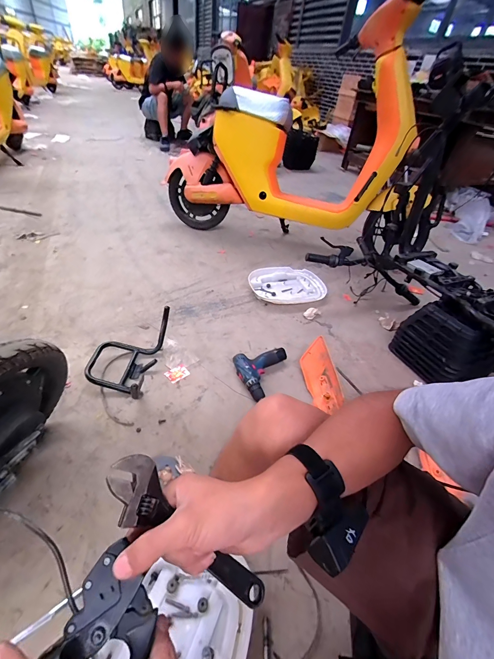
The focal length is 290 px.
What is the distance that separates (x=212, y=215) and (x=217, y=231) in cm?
9.9

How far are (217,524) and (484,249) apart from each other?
2.540 m

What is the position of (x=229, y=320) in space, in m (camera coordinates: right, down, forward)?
(-0.071, -0.037, 1.182)

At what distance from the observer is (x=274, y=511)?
0.263 m

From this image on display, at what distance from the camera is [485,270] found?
5.900ft

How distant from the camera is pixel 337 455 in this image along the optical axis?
30.4 centimetres

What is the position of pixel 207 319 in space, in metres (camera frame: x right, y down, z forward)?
(-0.159, -0.039, 1.179)

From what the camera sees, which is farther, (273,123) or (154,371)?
(273,123)

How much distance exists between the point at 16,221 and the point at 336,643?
215.0cm

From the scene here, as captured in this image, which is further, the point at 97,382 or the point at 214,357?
the point at 214,357

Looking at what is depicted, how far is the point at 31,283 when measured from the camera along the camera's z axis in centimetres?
122.8

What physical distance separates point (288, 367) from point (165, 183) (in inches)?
52.00

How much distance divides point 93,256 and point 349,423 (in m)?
1.446

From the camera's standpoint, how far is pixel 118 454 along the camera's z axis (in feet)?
2.481

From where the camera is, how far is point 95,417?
822 mm

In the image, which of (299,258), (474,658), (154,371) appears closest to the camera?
(474,658)

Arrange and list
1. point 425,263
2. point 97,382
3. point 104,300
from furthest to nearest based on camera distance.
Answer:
point 104,300, point 425,263, point 97,382

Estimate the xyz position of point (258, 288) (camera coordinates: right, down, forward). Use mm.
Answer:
(51, -191, 1351)

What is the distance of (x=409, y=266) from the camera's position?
1.062 meters

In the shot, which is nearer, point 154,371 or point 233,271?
point 154,371

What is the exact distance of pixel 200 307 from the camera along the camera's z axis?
48.38 inches

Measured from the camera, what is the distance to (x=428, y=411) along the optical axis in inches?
12.01

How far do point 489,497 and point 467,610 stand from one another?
13.9cm
